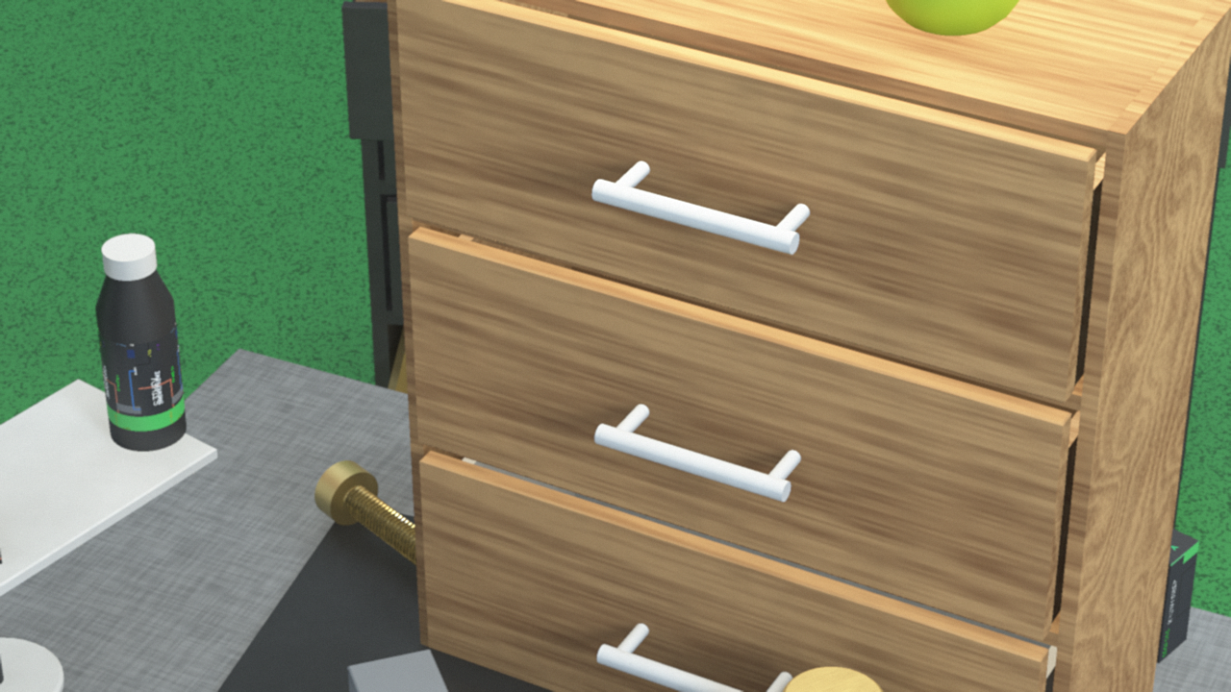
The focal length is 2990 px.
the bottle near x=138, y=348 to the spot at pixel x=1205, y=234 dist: 0.6 meters
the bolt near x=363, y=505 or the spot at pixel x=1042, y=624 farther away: the bolt near x=363, y=505
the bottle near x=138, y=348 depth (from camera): 1.7 meters
